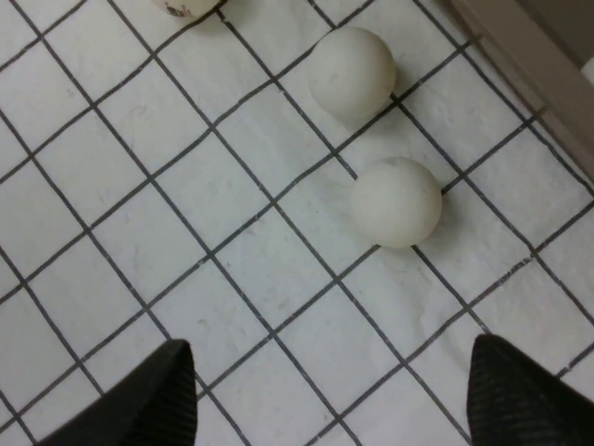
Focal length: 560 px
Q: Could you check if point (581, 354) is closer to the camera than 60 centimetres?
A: yes
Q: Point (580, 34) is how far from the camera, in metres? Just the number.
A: 0.268
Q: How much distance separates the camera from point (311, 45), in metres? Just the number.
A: 0.282
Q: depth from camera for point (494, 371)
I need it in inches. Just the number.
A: 4.0
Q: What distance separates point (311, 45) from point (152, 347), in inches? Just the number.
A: 6.6
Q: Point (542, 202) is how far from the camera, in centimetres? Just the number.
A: 25.9
